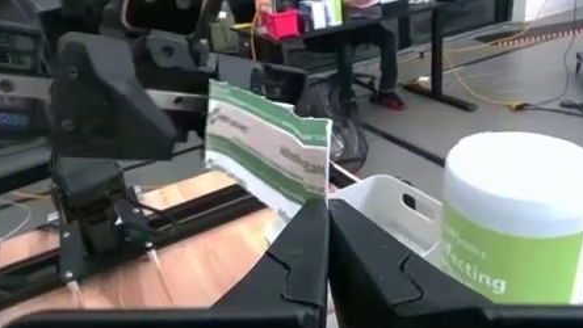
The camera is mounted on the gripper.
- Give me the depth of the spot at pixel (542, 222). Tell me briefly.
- It's about 27.8 centimetres away.
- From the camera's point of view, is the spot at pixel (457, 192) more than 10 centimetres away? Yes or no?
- yes
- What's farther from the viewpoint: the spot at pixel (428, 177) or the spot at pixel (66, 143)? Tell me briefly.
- The spot at pixel (428, 177) is further away.
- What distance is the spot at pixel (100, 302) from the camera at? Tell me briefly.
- Looks like 54.4 centimetres.
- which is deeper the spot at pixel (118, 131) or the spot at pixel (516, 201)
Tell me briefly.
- The spot at pixel (516, 201), by depth.
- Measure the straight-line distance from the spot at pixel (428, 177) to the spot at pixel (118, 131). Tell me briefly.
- That's roughly 225.5 centimetres.
